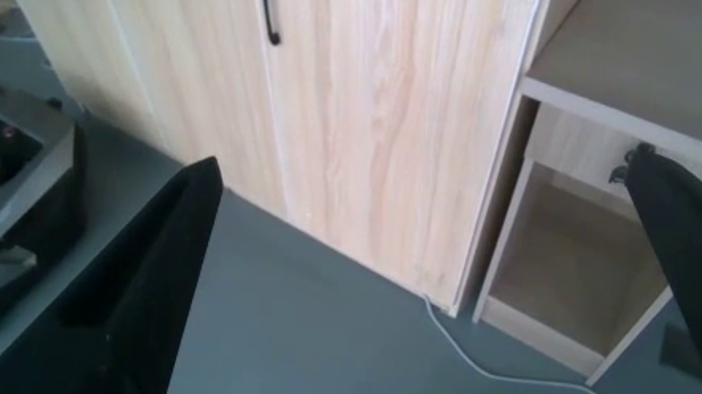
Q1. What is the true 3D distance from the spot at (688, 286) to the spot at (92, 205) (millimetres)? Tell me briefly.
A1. ~1288 mm

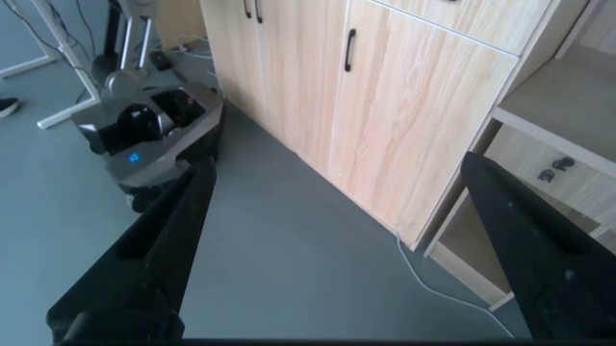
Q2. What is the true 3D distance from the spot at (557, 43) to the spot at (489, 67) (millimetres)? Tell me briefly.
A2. ~242 mm

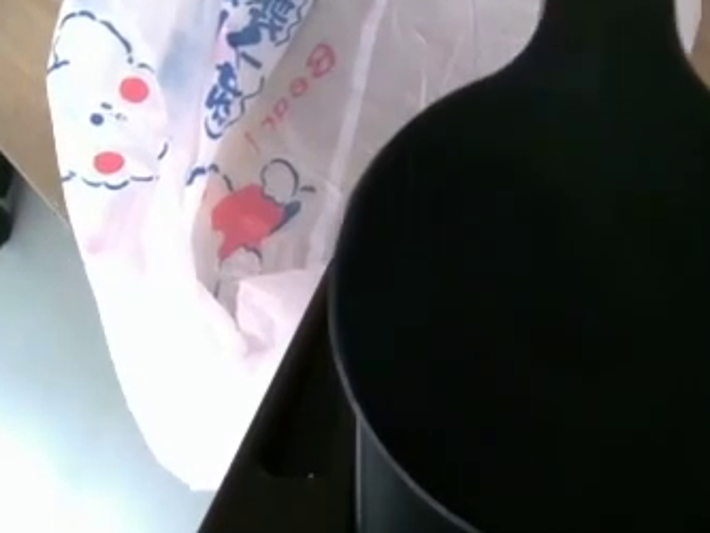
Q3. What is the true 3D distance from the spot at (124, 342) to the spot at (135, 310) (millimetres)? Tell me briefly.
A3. ~15 mm

